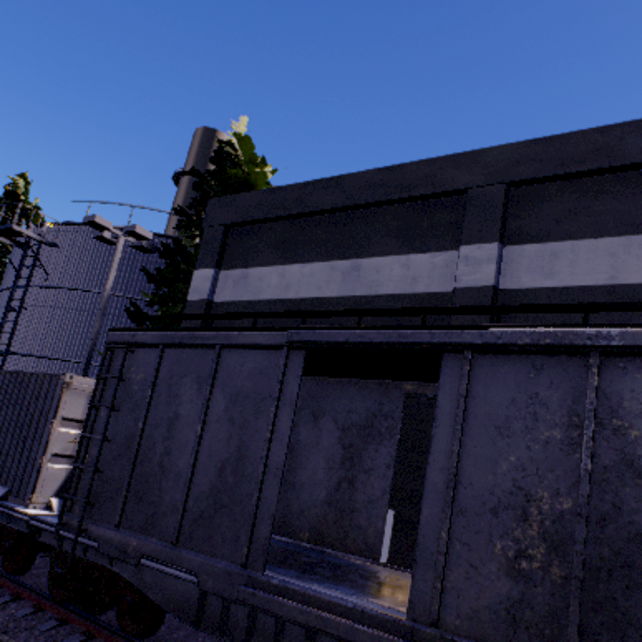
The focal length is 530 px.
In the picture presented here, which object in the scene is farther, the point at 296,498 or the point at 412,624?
the point at 296,498

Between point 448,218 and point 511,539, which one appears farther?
point 448,218

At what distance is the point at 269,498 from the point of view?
6.79m

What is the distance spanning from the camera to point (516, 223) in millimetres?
11607

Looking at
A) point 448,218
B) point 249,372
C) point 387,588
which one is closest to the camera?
point 387,588

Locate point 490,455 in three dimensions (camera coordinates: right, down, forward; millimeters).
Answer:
(1773, 1402, 5273)

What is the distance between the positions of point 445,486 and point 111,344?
6.77 m

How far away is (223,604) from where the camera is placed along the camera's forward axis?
6832 mm

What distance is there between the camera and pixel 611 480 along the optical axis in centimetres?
452

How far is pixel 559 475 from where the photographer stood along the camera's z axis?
4804 mm

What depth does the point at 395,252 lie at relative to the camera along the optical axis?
1334 centimetres

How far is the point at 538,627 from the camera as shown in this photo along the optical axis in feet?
14.7

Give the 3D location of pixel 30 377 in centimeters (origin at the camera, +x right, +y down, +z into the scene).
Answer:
(-610, 125, 1208)

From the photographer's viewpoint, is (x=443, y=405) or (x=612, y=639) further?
(x=443, y=405)

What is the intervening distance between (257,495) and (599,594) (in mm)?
4166

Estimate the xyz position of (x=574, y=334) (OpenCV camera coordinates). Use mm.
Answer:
(2519, 129, 4998)

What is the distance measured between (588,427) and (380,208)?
10.2 meters

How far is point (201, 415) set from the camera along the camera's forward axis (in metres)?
7.95

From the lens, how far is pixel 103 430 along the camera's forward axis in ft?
29.5

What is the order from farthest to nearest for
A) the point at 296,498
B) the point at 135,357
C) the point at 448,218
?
the point at 448,218 → the point at 296,498 → the point at 135,357

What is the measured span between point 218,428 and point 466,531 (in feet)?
13.0

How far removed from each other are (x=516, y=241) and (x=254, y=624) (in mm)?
9071

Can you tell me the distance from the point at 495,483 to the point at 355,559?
4.38m
